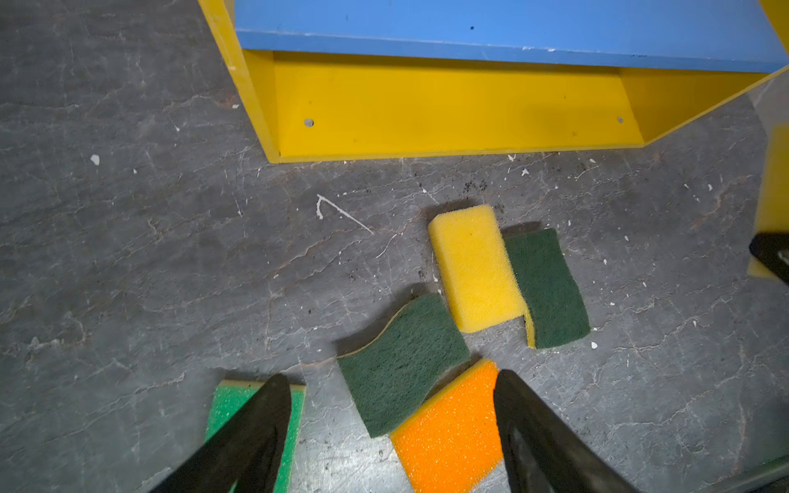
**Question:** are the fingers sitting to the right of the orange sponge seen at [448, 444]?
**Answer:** no

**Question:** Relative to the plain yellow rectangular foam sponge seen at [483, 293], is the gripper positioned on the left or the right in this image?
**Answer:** left

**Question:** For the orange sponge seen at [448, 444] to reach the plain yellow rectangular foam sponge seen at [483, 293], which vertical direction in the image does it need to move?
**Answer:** up

